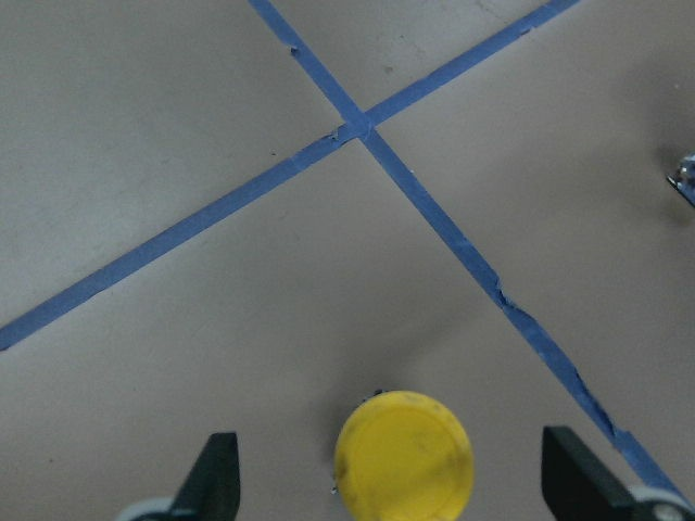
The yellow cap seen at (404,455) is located 0.011 m from the end effector's fingertips.
